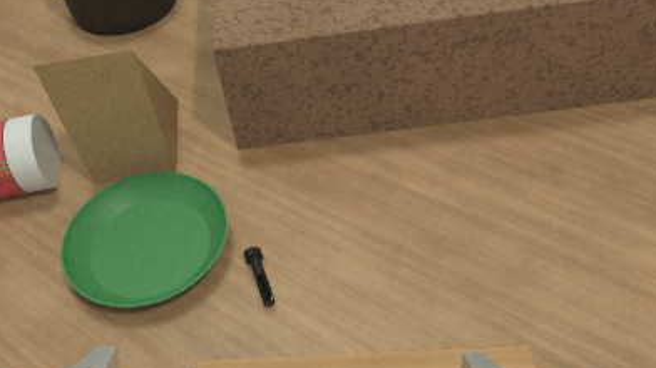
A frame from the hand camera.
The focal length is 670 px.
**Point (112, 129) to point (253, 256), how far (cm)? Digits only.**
10.5

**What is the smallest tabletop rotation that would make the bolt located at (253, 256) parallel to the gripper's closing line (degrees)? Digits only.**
72

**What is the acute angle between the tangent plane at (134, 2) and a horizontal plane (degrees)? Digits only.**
87

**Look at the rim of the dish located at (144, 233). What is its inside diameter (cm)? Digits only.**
8.5

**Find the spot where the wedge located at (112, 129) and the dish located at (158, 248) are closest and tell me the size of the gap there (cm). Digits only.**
1.0

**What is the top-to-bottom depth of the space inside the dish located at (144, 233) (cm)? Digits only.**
1.1

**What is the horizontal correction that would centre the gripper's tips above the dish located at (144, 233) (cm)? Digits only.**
16.4

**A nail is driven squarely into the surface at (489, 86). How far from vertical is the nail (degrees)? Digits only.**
90

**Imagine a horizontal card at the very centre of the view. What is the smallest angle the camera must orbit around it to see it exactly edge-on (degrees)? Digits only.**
48

